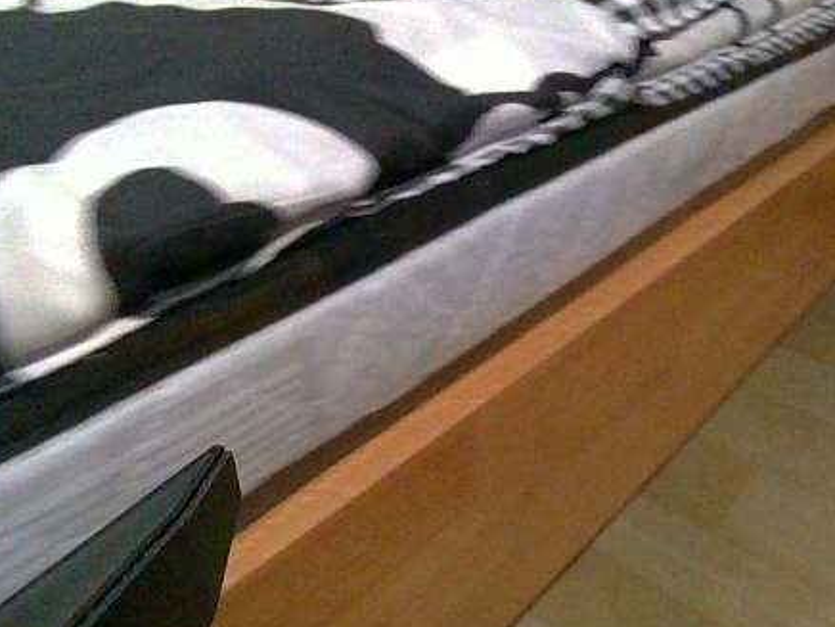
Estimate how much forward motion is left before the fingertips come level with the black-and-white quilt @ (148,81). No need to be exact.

About 23 cm.

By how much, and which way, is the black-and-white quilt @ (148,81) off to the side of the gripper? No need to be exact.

Left by 14 cm.

